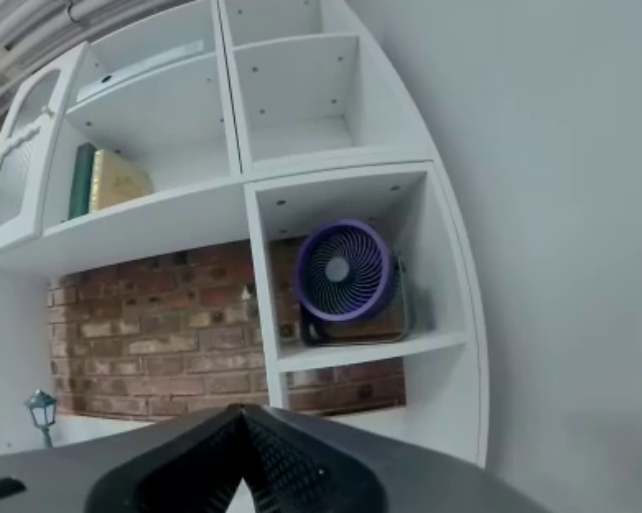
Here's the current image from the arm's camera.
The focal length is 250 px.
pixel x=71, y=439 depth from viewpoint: 349 mm
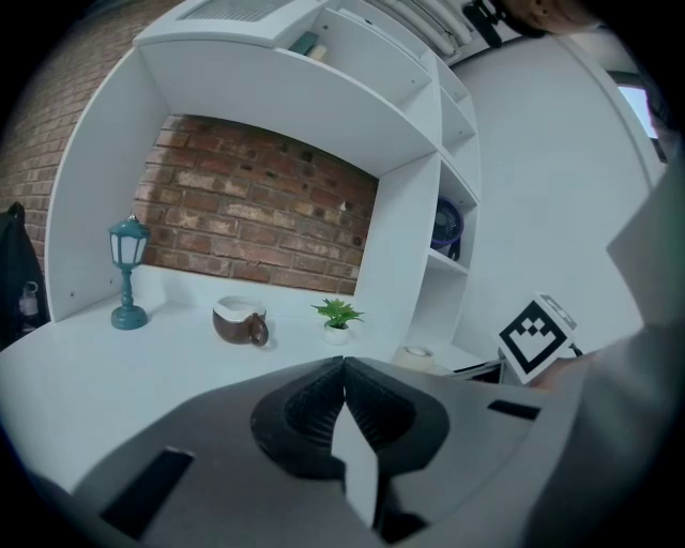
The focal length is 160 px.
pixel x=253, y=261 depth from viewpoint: 457 mm
